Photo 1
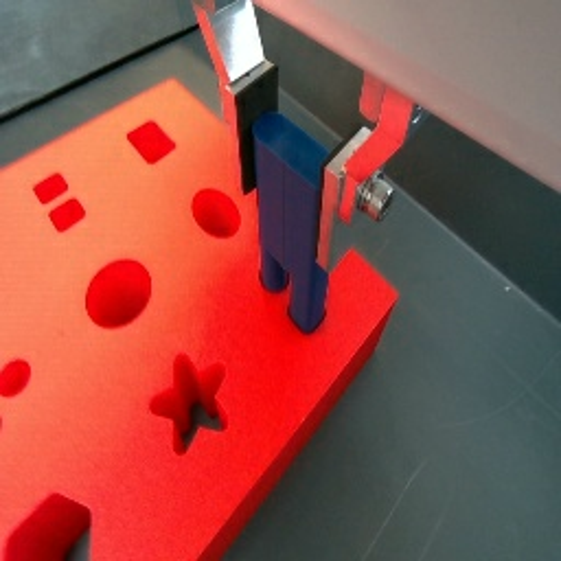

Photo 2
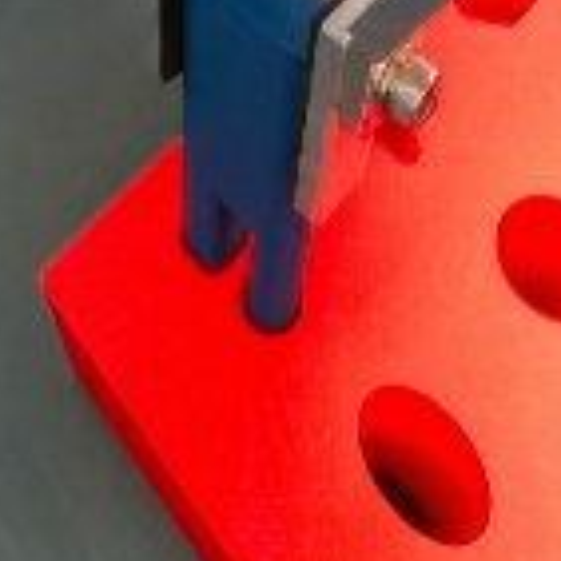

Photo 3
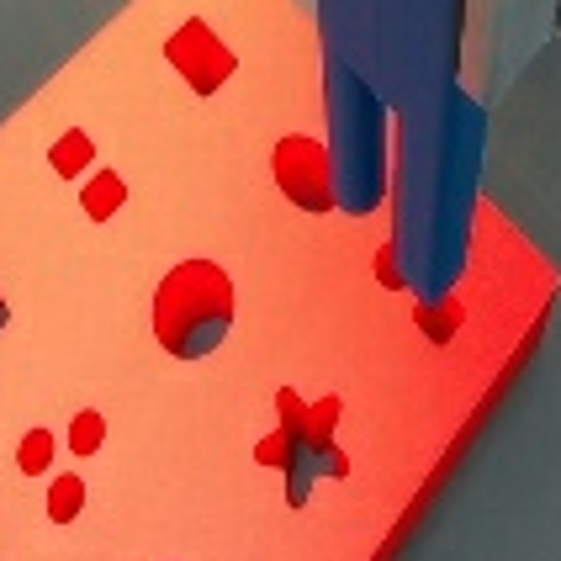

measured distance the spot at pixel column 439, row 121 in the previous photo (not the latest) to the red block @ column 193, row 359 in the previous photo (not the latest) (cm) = 10.7
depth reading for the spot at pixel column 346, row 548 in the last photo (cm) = 32.5
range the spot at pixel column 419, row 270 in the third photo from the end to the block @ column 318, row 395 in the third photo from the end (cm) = 14.5
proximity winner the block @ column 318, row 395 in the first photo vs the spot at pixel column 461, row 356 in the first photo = block @ column 318, row 395 in the first photo
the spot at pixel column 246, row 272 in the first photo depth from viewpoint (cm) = 20.1
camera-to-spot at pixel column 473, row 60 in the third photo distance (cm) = 12.9
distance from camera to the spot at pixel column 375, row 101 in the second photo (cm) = 11.8
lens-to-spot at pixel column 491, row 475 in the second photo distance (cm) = 17.2
